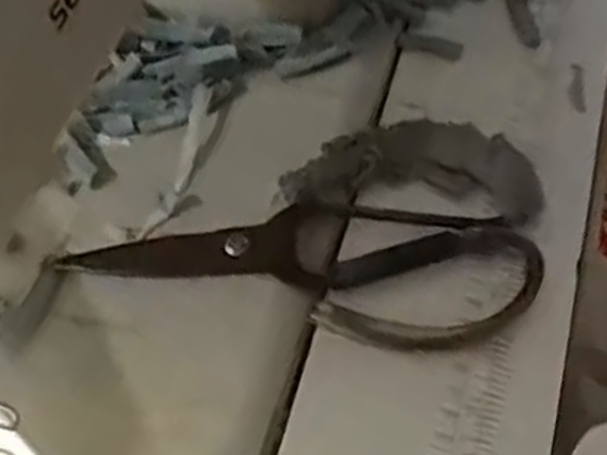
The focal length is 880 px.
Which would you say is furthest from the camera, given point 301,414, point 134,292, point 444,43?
point 444,43

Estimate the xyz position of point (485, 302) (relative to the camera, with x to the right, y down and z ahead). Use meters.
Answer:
(0.075, 0.031, 0.357)

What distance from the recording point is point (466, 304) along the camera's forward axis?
35.9 centimetres

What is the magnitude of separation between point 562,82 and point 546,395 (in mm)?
170

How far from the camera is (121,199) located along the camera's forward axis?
0.40 meters

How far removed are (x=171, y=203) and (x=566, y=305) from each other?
174 mm

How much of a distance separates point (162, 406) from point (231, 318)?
4.4 cm

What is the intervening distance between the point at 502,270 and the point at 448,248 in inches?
0.94

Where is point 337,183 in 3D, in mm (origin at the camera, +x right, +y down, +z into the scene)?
(15, -19, 381)

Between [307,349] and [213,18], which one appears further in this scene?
[213,18]

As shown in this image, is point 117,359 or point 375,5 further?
point 375,5

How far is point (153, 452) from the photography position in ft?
1.09

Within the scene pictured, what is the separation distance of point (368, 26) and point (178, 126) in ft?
0.35

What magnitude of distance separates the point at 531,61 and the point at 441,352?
0.16 meters

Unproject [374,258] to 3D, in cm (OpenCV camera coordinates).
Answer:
(2.9, 1.3, 36.2)

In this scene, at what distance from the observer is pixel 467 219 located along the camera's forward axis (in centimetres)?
36.6

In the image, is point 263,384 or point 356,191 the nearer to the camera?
point 263,384

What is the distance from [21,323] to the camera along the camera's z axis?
0.36 metres

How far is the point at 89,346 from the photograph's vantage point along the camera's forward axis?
35.8 centimetres

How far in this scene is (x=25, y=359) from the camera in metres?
0.36

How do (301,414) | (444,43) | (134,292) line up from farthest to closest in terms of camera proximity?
(444,43), (134,292), (301,414)

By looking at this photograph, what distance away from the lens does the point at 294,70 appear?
1.400 ft

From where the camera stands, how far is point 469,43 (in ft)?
1.41
